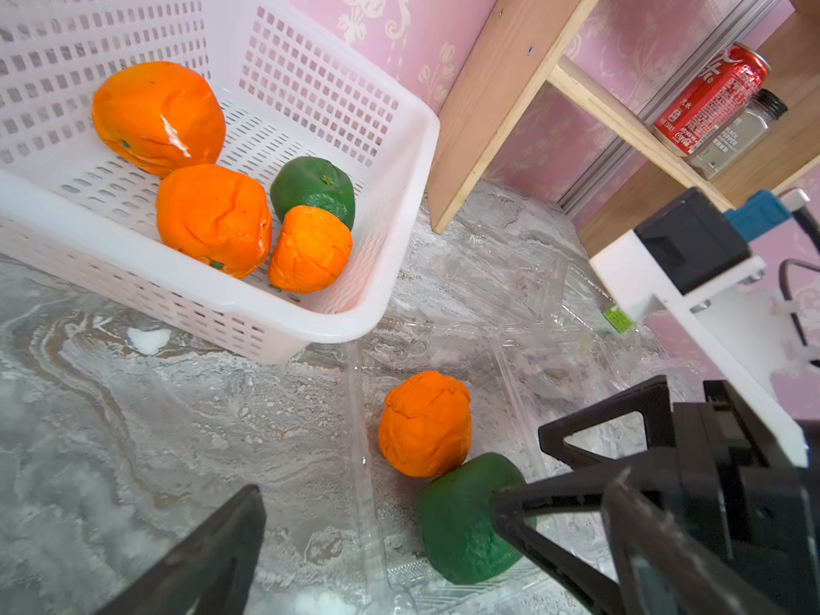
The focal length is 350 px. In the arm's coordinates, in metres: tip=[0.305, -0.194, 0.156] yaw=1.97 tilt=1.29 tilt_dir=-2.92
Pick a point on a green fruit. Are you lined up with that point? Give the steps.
Green fruit: pixel (311, 182)
Spot straight below the gripper: (295, 579)
Error right in the image ≈ -0.068 m (as if seen from straight overhead; perspective puts the point's pixel right of the landing spot)
Error up in the image ≈ 0.235 m
Image right, in the arm's axes = (cos(yaw), sin(yaw)) = (cos(1.97), sin(1.97)) = (-0.389, 0.921)
Image up, in the arm's axes = (-sin(yaw), cos(yaw)) = (-0.921, -0.389)
Move = error right · image right + error up · image up = -0.068 · (-0.389, 0.921) + 0.235 · (-0.921, -0.389) = (-0.190, -0.154) m
New position = tip + move = (0.305, -0.194) + (-0.190, -0.154) = (0.115, -0.348) m
Length of the move = √((-0.190)² + (-0.154)²) = 0.245 m
Lined up (within 0.02 m)? 0.245 ≥ 0.02, so no
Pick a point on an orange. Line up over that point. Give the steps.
Orange: pixel (211, 203)
Spot straight below the gripper: (295, 579)
Error right in the image ≈ -0.112 m
Error up in the image ≈ 0.158 m
Image right, in the arm's axes = (cos(yaw), sin(yaw)) = (cos(1.97), sin(1.97)) = (-0.389, 0.921)
Image up, in the arm's axes = (-sin(yaw), cos(yaw)) = (-0.921, -0.389)
Move = error right · image right + error up · image up = -0.112 · (-0.389, 0.921) + 0.158 · (-0.921, -0.389) = (-0.102, -0.165) m
New position = tip + move = (0.305, -0.194) + (-0.102, -0.165) = (0.203, -0.359) m
Length of the move = √((-0.102)² + (-0.165)²) = 0.194 m
Lined up before moving (within 0.02 m)? 0.194 ≥ 0.02, so no
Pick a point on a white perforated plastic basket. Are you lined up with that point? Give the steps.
White perforated plastic basket: pixel (44, 195)
Spot straight below the gripper: (295, 579)
Error right in the image ≈ -0.143 m
Error up in the image ≈ 0.084 m
Image right, in the arm's axes = (cos(yaw), sin(yaw)) = (cos(1.97), sin(1.97)) = (-0.389, 0.921)
Image up, in the arm's axes = (-sin(yaw), cos(yaw)) = (-0.921, -0.389)
Move = error right · image right + error up · image up = -0.143 · (-0.389, 0.921) + 0.084 · (-0.921, -0.389) = (-0.022, -0.164) m
New position = tip + move = (0.305, -0.194) + (-0.022, -0.164) = (0.283, -0.358) m
Length of the move = √((-0.022)² + (-0.164)²) = 0.165 m
Lined up (within 0.02 m)? 0.165 ≥ 0.02, so no
